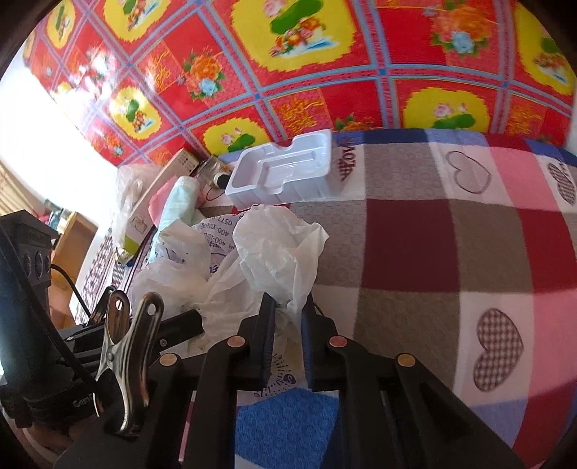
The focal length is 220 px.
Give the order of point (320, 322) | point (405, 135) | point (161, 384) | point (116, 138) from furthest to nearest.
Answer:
point (116, 138) > point (405, 135) > point (320, 322) > point (161, 384)

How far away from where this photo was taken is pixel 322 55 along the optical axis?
0.162 m

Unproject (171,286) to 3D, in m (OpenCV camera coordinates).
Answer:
(-0.080, 0.030, 0.134)

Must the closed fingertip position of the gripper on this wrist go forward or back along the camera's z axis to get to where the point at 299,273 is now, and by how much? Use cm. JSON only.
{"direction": "back", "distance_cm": 2.6}

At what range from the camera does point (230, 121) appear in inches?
10.52

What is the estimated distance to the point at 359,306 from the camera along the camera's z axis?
0.466ft

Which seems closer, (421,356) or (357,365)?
(357,365)

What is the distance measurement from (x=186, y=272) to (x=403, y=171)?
7.94 inches

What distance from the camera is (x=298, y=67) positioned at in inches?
7.10

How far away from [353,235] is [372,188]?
0.167 feet

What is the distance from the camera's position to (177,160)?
307 mm

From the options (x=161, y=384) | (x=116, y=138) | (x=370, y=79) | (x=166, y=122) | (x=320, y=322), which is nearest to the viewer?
(x=161, y=384)

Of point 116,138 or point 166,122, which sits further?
point 116,138

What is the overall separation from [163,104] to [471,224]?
399mm

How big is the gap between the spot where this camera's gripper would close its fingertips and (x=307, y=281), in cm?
3.1

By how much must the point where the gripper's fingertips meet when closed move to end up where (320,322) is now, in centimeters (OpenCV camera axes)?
(1.2, -0.2, -4.0)

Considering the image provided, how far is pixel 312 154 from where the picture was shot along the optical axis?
228 mm

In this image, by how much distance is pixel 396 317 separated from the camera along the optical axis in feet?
0.419

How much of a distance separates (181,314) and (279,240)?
83 millimetres

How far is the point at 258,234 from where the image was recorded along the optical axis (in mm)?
117

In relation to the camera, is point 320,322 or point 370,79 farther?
point 370,79

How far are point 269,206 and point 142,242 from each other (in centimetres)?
29.0

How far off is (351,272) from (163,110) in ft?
1.118

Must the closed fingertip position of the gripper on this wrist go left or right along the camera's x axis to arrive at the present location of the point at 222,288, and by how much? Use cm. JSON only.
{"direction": "left", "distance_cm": 4.2}

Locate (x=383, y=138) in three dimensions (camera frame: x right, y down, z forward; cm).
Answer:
(10.3, -11.4, 20.9)

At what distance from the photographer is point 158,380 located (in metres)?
0.054

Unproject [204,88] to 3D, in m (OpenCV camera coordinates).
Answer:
(-0.109, -0.197, 0.219)
